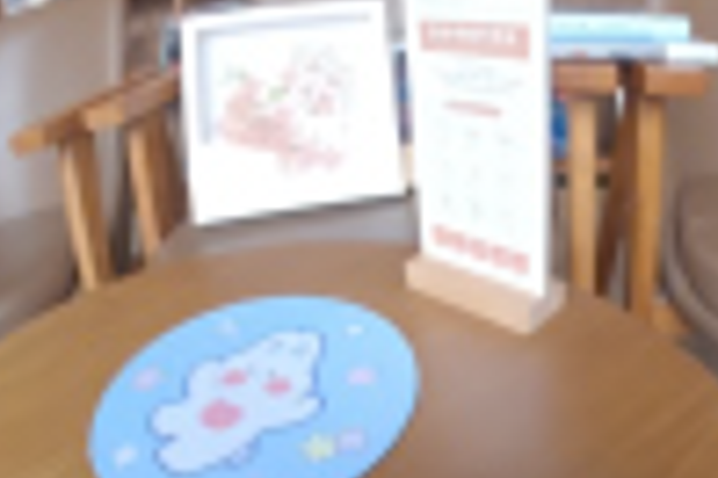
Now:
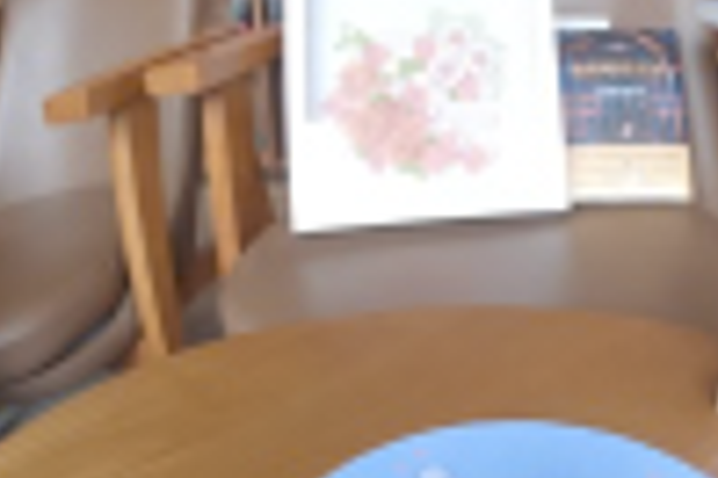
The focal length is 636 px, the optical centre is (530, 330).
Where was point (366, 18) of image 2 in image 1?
[244, 58]
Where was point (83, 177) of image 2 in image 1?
[40, 199]
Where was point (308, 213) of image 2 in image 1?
[205, 212]
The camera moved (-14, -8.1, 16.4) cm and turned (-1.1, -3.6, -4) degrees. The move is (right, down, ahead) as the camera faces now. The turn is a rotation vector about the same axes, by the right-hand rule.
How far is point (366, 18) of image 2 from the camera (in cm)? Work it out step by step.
In image 1: (244, 58)
Lens distortion: too large to triangulate
Estimated depth ≈ 58.4 cm
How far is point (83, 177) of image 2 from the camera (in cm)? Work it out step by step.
In image 1: (40, 199)
Lens distortion: too large to triangulate
Estimated depth ≈ 77.9 cm
